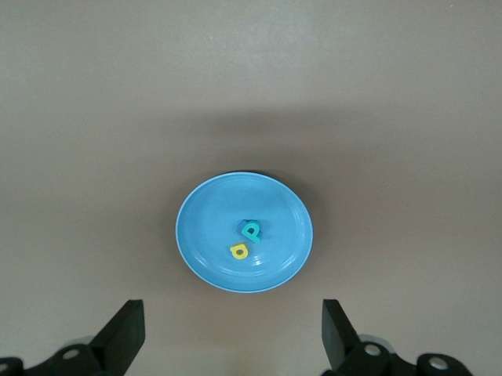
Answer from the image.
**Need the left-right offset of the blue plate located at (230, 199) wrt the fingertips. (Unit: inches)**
Left: 0.9 in.

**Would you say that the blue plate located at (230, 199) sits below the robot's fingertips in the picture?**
No.

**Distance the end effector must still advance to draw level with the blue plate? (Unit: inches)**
10.9 in.

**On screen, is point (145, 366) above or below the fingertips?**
Below.

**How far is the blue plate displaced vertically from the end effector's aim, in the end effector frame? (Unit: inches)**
Up: 1.0 in.

